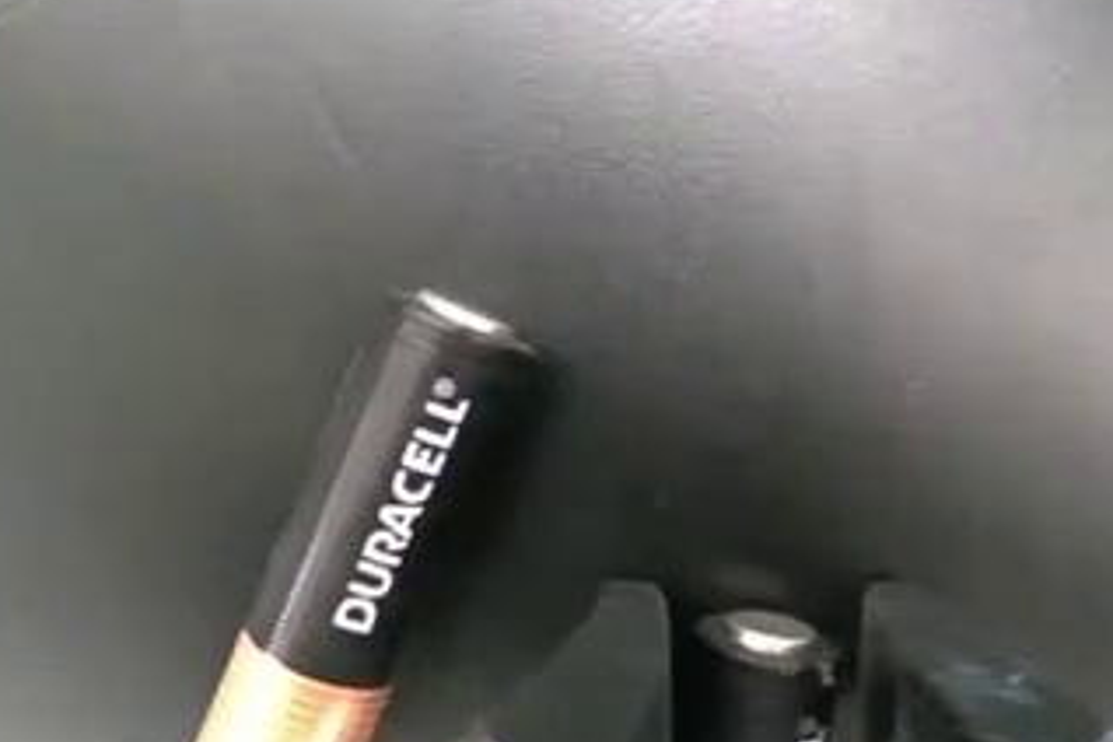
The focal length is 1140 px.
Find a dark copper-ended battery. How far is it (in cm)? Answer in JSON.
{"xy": [435, 397], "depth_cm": 9.8}
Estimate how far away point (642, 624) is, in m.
0.094
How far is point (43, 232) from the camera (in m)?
0.099
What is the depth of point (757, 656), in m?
0.099
